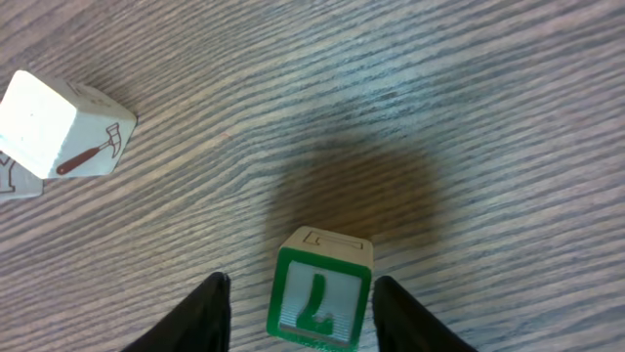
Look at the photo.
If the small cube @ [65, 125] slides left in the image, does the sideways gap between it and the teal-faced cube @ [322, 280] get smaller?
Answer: no
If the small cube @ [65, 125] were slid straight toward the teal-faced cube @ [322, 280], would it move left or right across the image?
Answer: right
